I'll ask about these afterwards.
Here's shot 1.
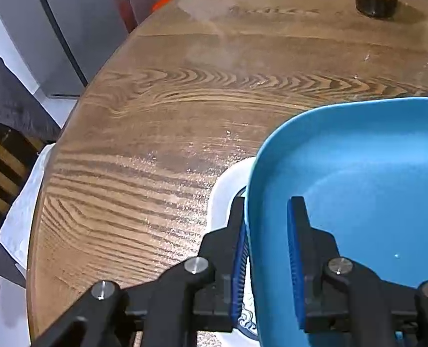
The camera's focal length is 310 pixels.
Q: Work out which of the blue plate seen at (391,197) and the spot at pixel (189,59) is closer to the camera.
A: The blue plate seen at (391,197).
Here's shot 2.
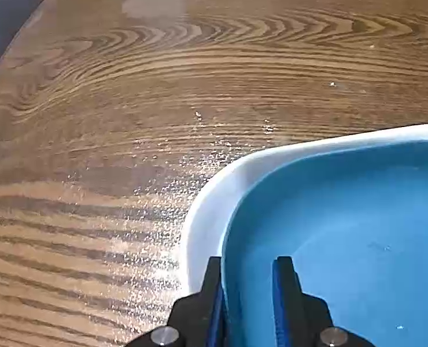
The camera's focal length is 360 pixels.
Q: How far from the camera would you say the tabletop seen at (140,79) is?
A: 0.214 metres.
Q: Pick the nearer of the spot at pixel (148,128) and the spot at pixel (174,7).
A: The spot at pixel (148,128).
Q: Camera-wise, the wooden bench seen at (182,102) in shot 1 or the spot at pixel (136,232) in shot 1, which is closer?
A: The spot at pixel (136,232) in shot 1.
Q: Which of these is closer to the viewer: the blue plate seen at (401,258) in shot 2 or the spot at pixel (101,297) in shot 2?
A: The blue plate seen at (401,258) in shot 2.
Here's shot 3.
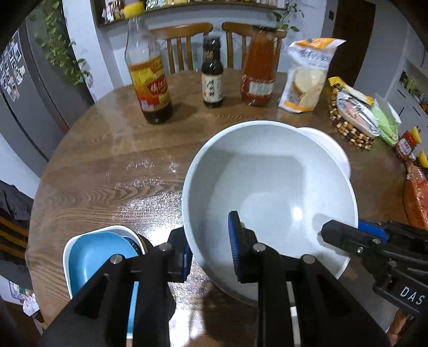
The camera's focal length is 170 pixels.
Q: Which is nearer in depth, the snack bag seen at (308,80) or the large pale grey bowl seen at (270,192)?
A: The large pale grey bowl.
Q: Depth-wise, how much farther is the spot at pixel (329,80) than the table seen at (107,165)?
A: 0.189 metres.
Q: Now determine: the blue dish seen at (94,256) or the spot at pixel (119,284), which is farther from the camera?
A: The blue dish seen at (94,256).
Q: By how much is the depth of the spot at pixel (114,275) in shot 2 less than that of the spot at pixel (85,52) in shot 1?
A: 1.099 metres.
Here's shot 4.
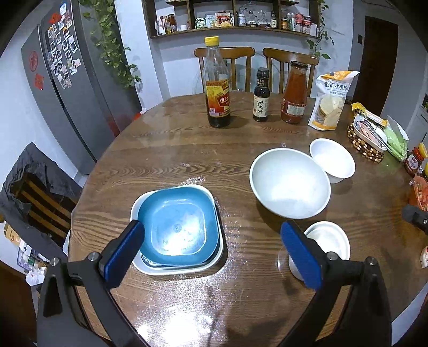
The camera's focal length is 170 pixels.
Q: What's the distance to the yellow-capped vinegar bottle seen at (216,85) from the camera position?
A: 0.340 metres.
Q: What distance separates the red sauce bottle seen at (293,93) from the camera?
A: 0.365 metres.
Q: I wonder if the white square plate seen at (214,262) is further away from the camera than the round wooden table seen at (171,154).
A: No.
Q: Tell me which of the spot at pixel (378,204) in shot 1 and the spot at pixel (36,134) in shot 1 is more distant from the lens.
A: The spot at pixel (36,134) in shot 1.
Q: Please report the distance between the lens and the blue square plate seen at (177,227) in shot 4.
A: 0.255 metres.
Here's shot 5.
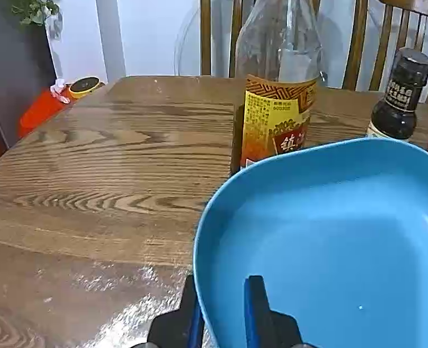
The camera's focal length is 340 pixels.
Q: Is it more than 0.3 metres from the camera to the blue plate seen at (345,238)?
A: No.
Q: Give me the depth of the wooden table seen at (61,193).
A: 0.338 metres.
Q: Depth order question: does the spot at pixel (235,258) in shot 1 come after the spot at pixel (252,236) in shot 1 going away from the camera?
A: No.
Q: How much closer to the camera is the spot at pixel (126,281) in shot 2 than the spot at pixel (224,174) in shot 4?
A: 0.180 metres.
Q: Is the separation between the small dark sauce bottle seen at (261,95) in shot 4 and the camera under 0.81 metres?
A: Yes.
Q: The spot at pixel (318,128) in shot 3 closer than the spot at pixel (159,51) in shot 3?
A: No.
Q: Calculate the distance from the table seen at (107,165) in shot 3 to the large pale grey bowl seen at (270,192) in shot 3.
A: 0.277 metres.
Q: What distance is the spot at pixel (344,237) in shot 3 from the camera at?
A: 0.084 metres.
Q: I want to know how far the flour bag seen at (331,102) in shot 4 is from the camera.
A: 0.339 metres.
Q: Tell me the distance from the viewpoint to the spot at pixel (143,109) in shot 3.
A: 0.278 metres.
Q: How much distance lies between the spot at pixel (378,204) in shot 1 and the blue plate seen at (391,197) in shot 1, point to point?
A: 0.007 metres.
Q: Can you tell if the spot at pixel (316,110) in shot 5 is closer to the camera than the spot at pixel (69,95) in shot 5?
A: Yes.
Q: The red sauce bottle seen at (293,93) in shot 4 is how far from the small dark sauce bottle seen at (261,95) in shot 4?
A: 0.092 metres.
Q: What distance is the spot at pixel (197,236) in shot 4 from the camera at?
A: 0.245 metres.
